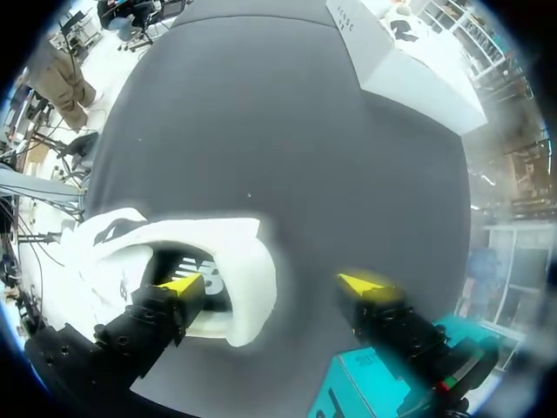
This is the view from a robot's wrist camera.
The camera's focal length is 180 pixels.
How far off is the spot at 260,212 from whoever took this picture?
18.7 cm.
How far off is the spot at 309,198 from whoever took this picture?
19.0 cm.
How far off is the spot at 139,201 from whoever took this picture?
18.0 cm.
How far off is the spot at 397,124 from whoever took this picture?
20.3 cm.
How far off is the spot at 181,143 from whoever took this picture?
18.7 cm.
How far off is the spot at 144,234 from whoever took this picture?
10.1 cm.
